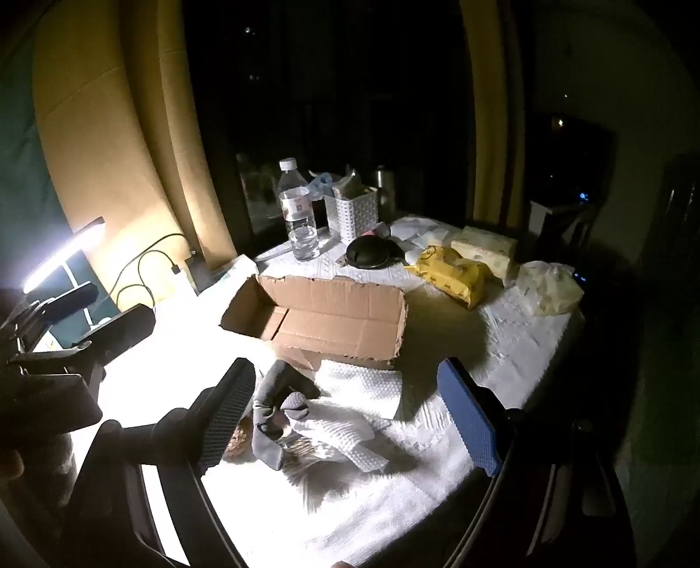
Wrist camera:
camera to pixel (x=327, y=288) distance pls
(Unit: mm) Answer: about 425 millimetres
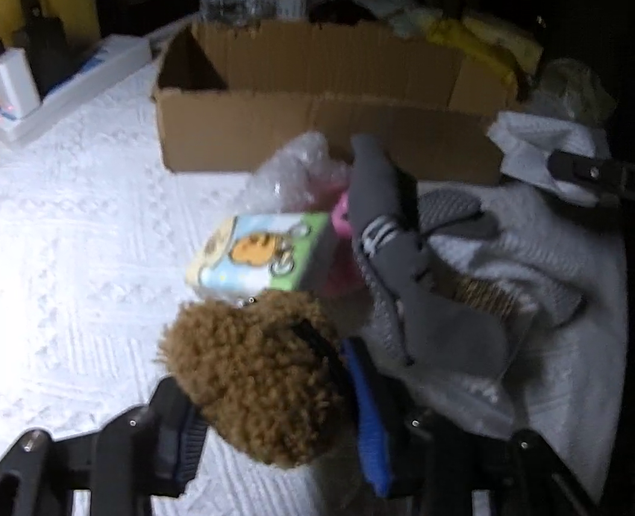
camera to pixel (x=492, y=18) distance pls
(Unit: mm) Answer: about 420 millimetres
